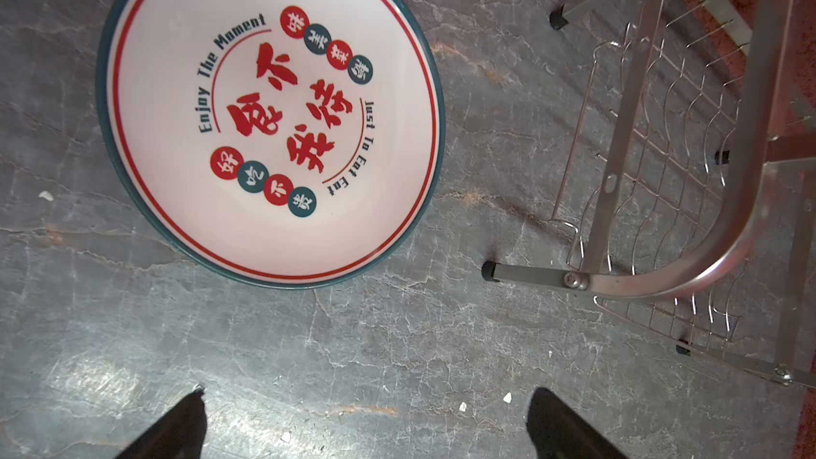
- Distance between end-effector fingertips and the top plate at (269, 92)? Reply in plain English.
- Measured at the fingertips, my distance to the top plate at (269, 92) is 17.1 cm.
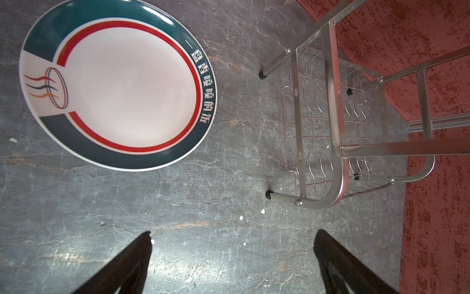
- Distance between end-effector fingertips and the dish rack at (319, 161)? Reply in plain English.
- Measured at the fingertips, my distance to the dish rack at (319, 161) is 37.4 cm.
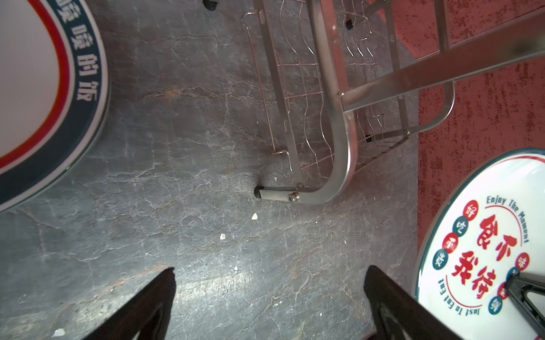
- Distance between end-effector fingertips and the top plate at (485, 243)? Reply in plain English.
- Measured at the fingertips, my distance to the top plate at (485, 243) is 21.7 cm.
